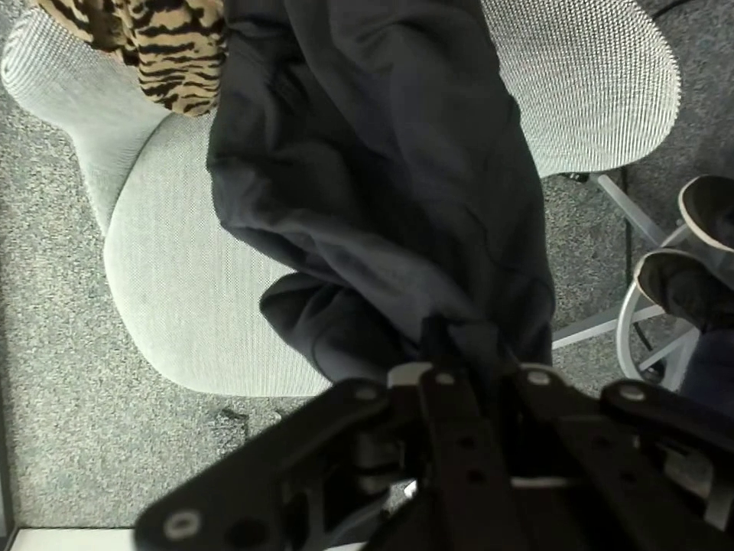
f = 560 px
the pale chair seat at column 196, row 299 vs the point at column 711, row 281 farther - The point at column 711, row 281
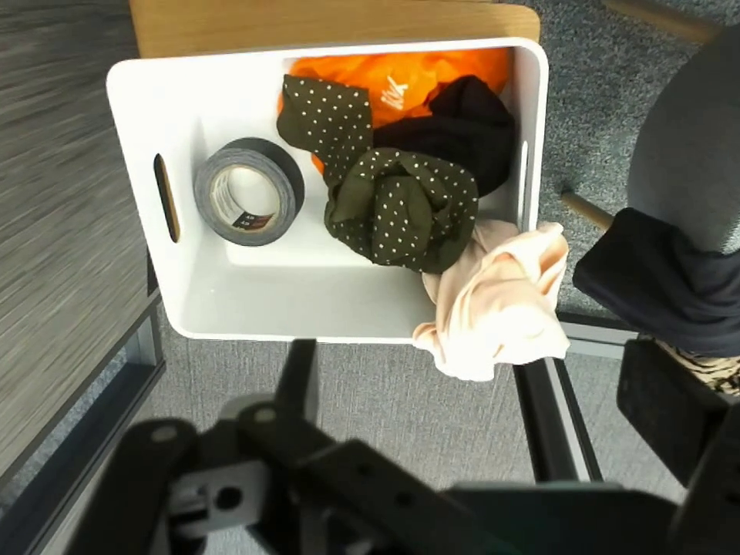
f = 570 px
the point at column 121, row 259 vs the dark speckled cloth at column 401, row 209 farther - The point at column 121, row 259
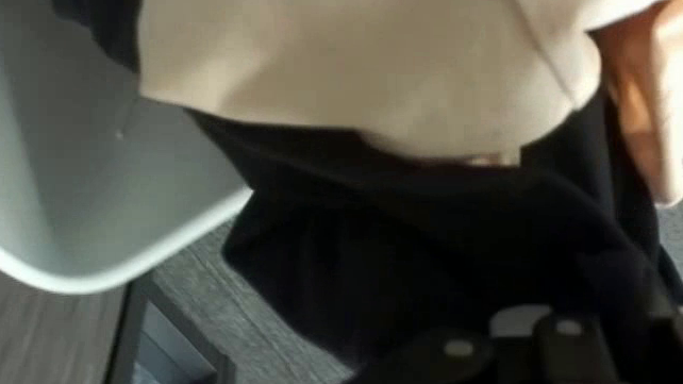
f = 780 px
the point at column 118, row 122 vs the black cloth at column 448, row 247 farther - The point at column 118, row 122
